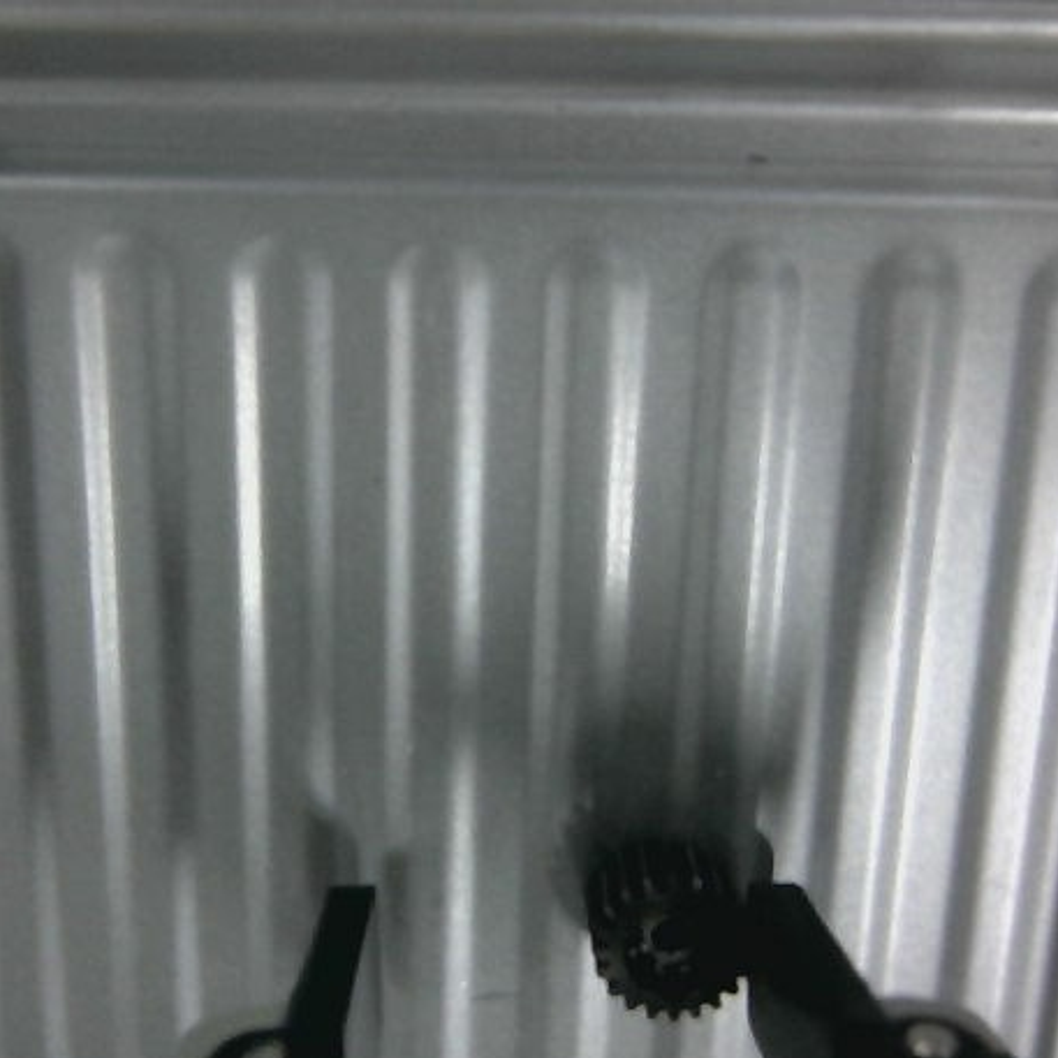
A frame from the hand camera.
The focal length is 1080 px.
Tell me how far into the scene the small black bearing gear sits, measured from the camera. No need to be exact. Answer in a sentence. I'd say 6 inches.
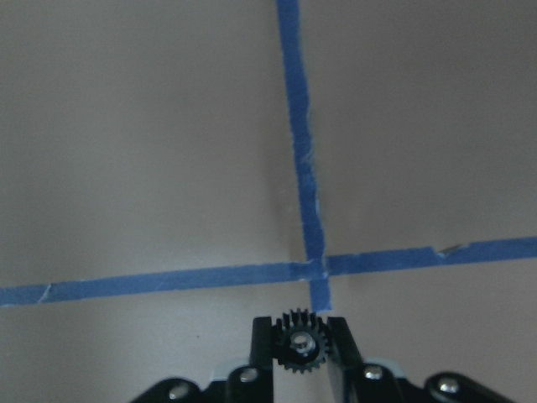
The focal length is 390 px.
Tell me how far into the scene the small black bearing gear sits, measured from the camera. No need to be exact. Answer in a sentence. I'd say 5 inches.
